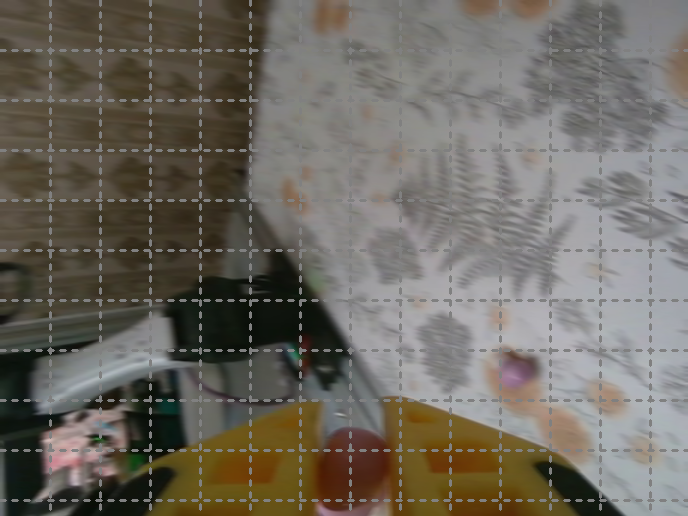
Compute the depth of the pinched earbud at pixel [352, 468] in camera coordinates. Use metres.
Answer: Close to 0.084 m.
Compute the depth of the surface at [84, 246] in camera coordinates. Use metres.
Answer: The surface at [84, 246] sits about 0.670 m away.
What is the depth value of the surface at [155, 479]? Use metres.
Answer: The camera is 0.060 m from the surface at [155, 479].
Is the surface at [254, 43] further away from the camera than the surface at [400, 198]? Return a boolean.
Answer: True
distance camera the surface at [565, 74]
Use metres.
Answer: Approximately 0.220 m.
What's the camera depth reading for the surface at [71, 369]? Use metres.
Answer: Close to 0.450 m.
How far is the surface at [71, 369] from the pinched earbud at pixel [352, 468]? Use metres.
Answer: 0.480 m or so.
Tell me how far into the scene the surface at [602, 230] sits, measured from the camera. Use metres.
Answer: It's 0.211 m away.
